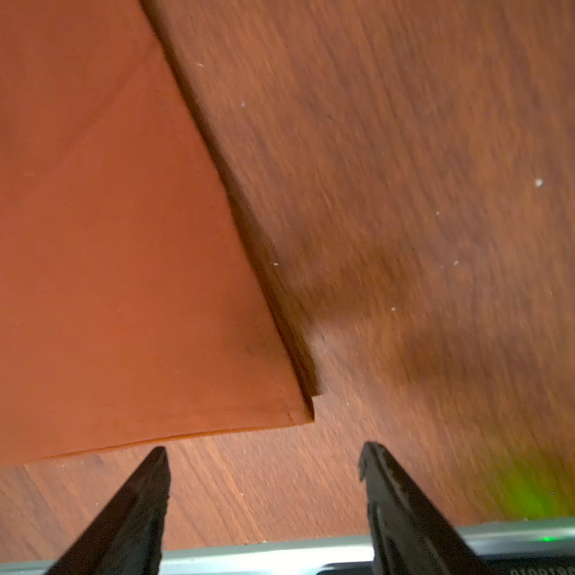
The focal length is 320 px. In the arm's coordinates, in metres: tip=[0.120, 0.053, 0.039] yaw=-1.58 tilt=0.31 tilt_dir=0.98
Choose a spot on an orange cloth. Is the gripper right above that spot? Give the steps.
Orange cloth: at (48, 316)
Where the gripper would land: (300, 397)
Gap right in the image ≈ -0.119 m
Gap up in the image ≈ 0.019 m
Image right, in the arm's axes = (cos(yaw), sin(yaw)) = (cos(-1.58), sin(-1.58)) = (-0.009, -1.000)
Image up, in the arm's axes = (-sin(yaw), cos(yaw)) = (1.000, -0.009)
Move = gap right × image right + gap up × image up = -0.119 × (-0.009, -1.000) + 0.019 × (1.000, -0.009) = (0.020, 0.119) m
Goal = tip + move = (0.120, 0.053) + (0.020, 0.119) = (0.140, 0.172) m
Length of the move = √(0.020² + 0.119²) = 0.121 m
Lined up (within 0.02 m)? 0.121 ≥ 0.02, so no
